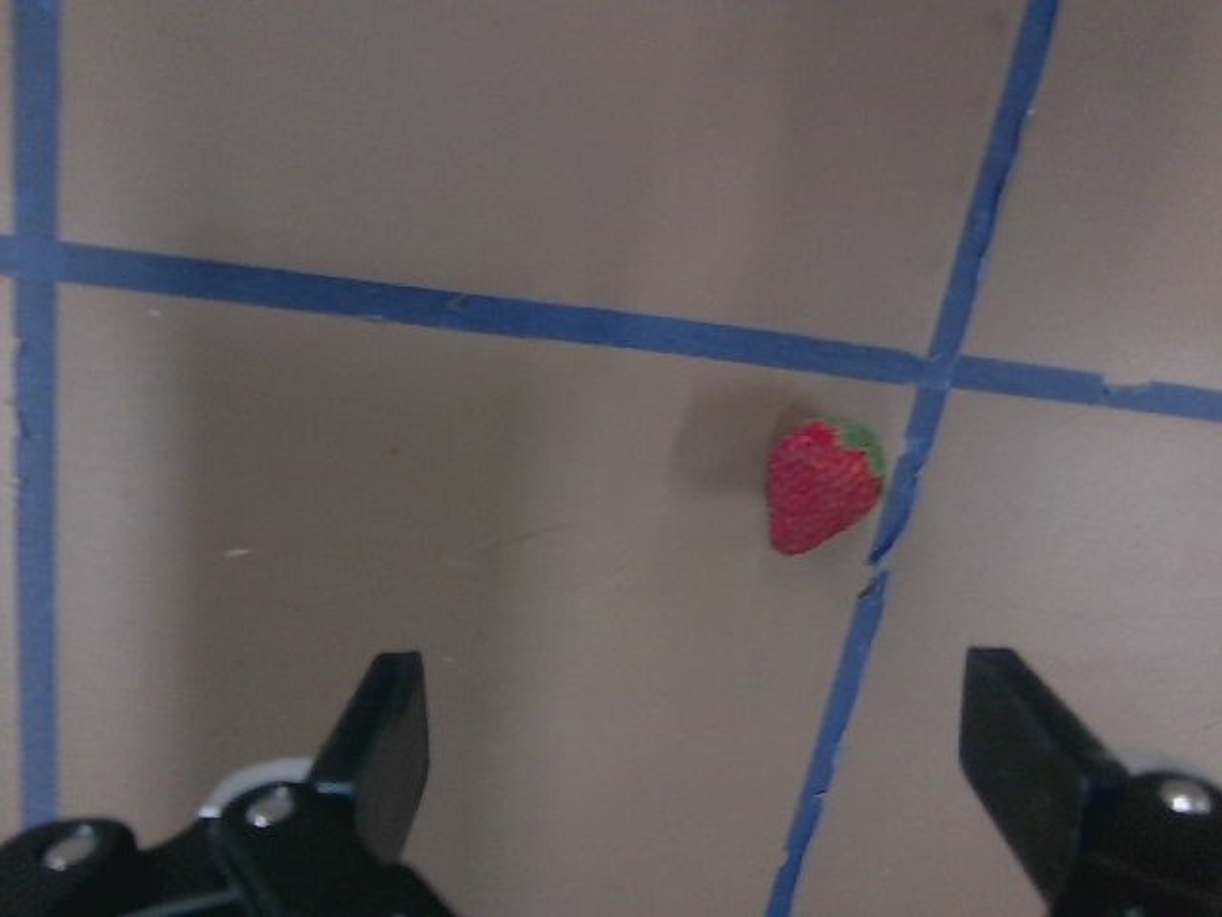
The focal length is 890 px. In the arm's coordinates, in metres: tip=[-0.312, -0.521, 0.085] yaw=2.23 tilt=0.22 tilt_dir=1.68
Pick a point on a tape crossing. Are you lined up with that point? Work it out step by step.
Tape crossing: pixel (936, 373)
Where the gripper would land: (607, 485)
Error right in the image ≈ 0.096 m
Error up in the image ≈ 0.026 m
Image right, in the arm's axes = (cos(yaw), sin(yaw)) = (cos(2.23), sin(2.23)) = (-0.612, 0.790)
Image up, in the arm's axes = (-sin(yaw), cos(yaw)) = (-0.790, -0.612)
Move = error right × image right + error up × image up = 0.096 × (-0.612, 0.790) + 0.026 × (-0.790, -0.612) = (-0.079, 0.060) m
Target = tip + move = (-0.312, -0.521) + (-0.079, 0.060) = (-0.391, -0.461) m
Length of the move = √((-0.079)² + 0.060²) = 0.099 m
Lined up (within 0.02 m)? 0.099 ≥ 0.02, so no
